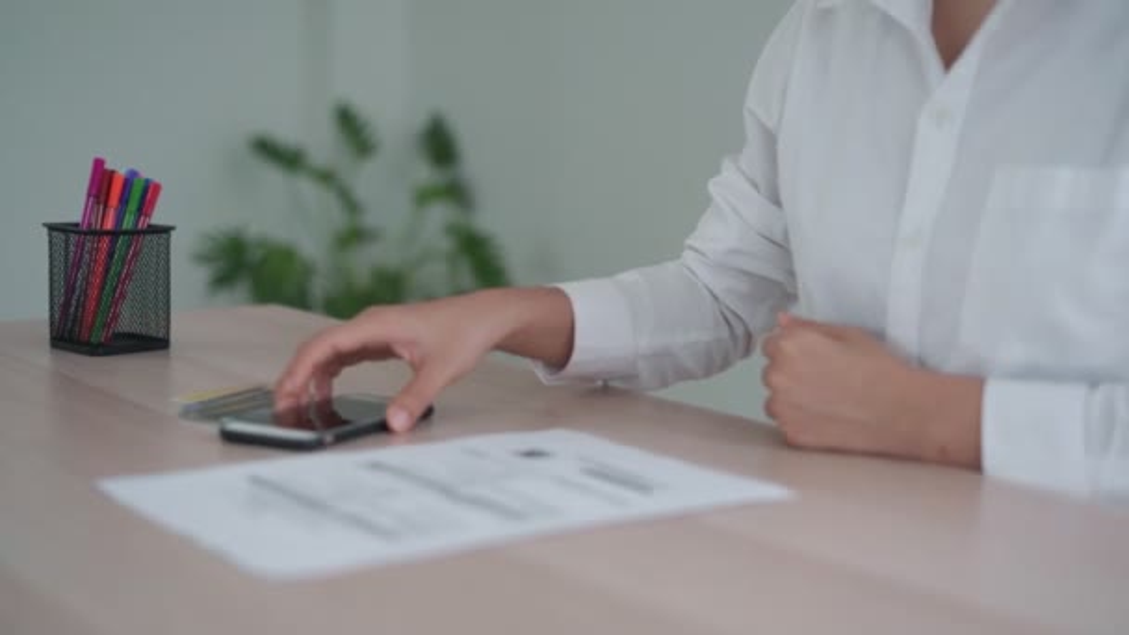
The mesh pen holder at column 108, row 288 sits 58.8 inches from the camera.
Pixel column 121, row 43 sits 128.7 inches from the camera.
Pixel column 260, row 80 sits 138.2 inches from the camera.
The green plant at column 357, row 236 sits 139.4 inches from the camera.
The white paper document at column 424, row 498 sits 40.9 inches from the camera.
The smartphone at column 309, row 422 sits 46.5 inches from the camera.
